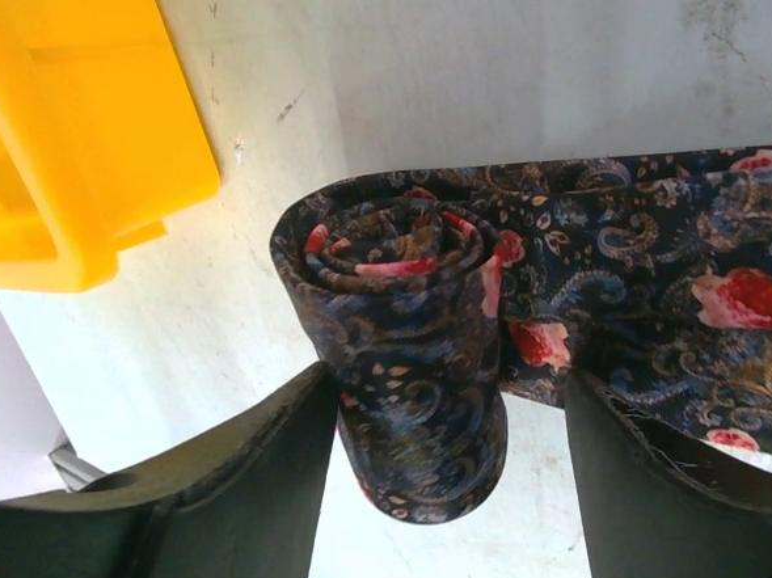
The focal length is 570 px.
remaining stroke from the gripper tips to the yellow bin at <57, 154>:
4.6 cm.
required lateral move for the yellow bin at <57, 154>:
Left.
